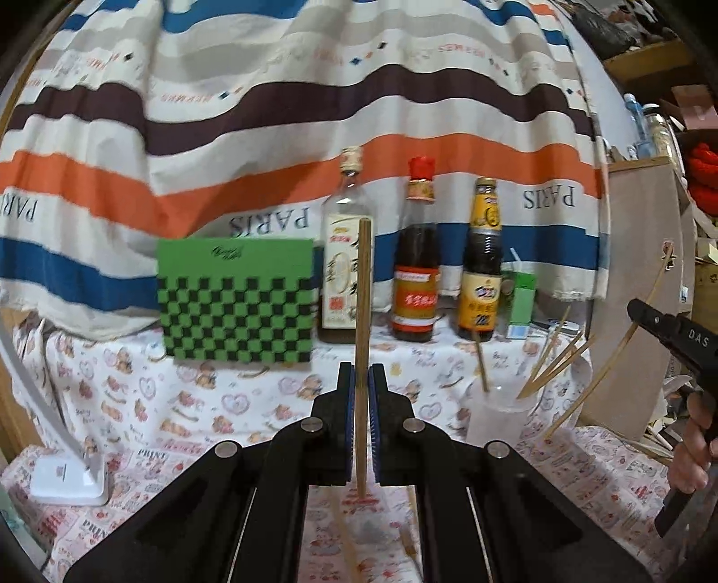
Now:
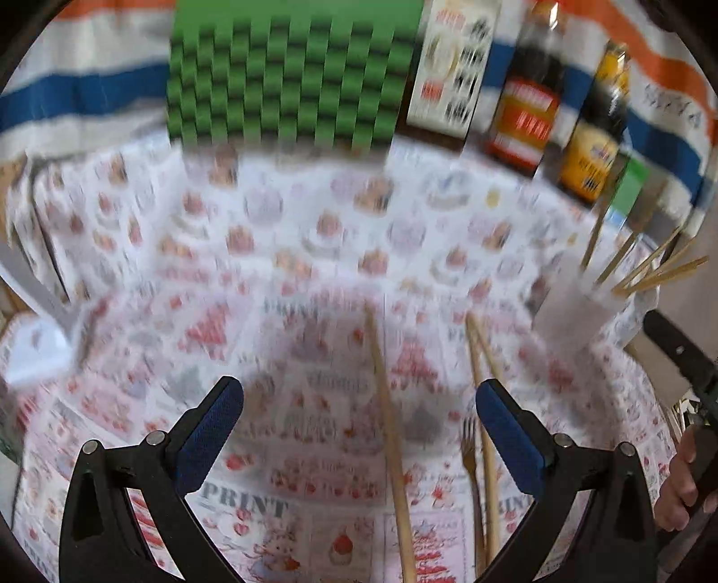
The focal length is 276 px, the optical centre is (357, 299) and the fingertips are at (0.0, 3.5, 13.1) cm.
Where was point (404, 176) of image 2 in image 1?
[327, 371]
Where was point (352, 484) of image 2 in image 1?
[321, 573]
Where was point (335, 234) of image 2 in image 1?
[289, 419]
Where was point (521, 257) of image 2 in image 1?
[436, 400]
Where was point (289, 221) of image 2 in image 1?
[255, 413]
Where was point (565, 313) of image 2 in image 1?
[486, 427]
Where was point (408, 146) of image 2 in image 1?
[326, 349]
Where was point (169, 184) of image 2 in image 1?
[166, 383]
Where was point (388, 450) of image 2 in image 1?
[345, 551]
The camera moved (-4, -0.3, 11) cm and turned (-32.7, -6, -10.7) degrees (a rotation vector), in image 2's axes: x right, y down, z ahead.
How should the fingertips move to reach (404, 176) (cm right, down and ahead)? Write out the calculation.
Match in image 1: (327, 371)
Lens distortion: too large to triangulate
Depth by eye ≈ 21.0 cm
Right of the camera ≈ 3.9 cm
Down from the camera ≈ -10.2 cm
From the fingertips = (right, down, depth) - fingertips = (3.9, -10.2, 21.0) - (0.0, 3.5, 13.1) = (3.9, -13.7, 7.9) cm
Between the fingers? no
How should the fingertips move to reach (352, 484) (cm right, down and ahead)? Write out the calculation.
Match in image 1: (321, 573)
Lens distortion: too large to triangulate
Depth by eye ≈ 14.2 cm
Right of the camera ≈ -0.3 cm
Down from the camera ≈ 11.4 cm
From the fingertips = (right, down, depth) - fingertips = (-0.3, 11.4, 14.2) - (0.0, 3.5, 13.1) = (-0.3, 7.9, 1.1) cm
Between the fingers? no
